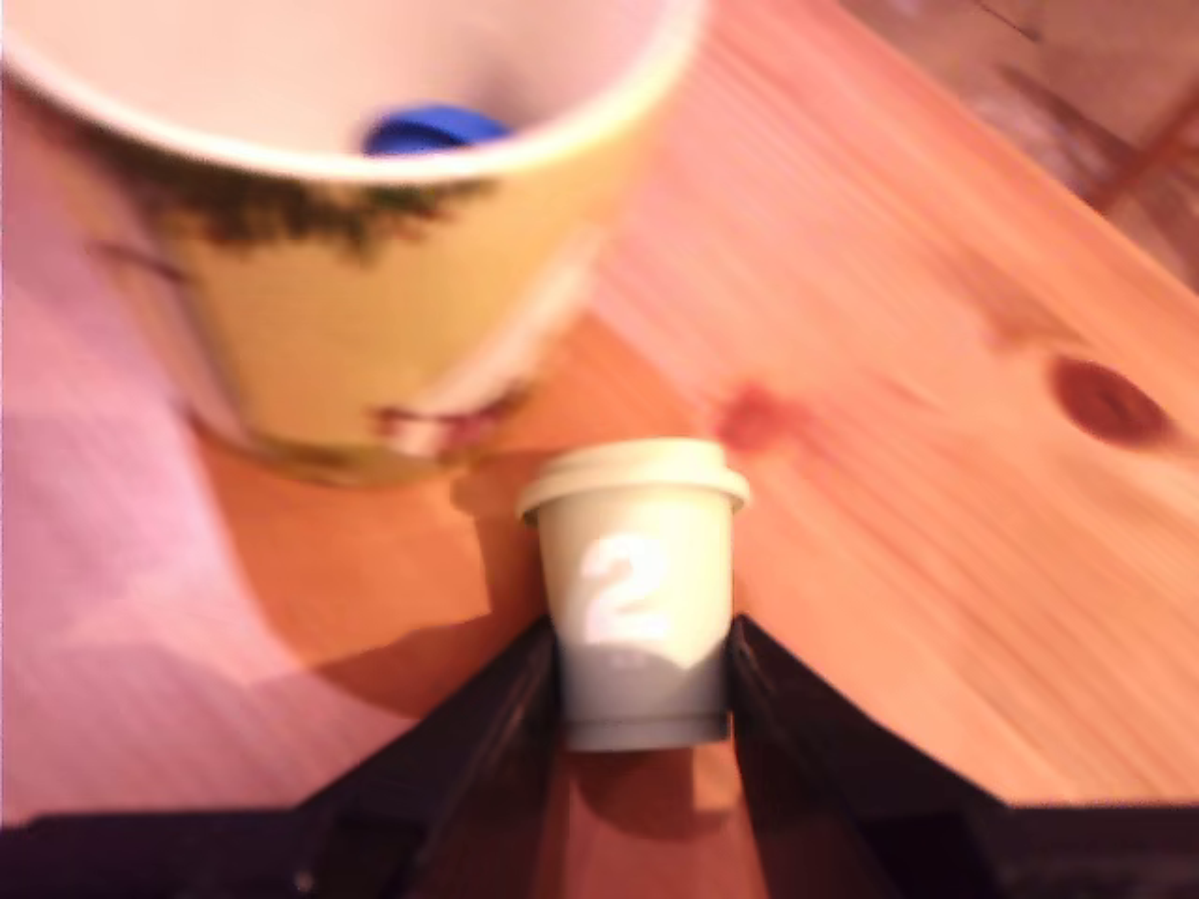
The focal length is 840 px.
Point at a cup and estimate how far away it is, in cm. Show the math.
Pixel: (630, 515)
Endpoints: (628, 443), (652, 747)
Size in the image = sqrt((652 - 628)^2 + (747 - 443)^2) = 305 px
Physical size: about 4.1 cm
Distance = focal length * physical size / size in the image = 840 * 4.1 / 305 = 11.3 cm
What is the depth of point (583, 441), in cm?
15.7
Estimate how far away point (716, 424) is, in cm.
16.4
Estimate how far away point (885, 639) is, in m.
0.15
